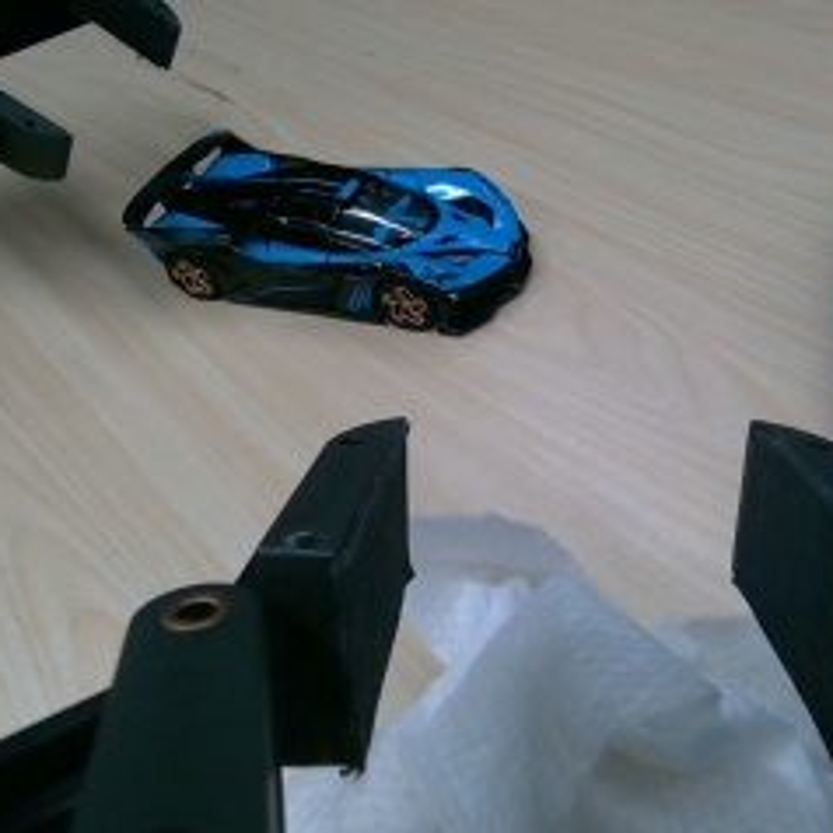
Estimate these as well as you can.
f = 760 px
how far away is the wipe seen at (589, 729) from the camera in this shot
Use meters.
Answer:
0.159 m from the camera.
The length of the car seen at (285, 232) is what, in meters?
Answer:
Around 0.154 m long.
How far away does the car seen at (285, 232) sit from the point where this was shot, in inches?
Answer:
10.8 in.
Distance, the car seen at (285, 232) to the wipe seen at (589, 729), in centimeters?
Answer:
It comes to 20.1 cm.
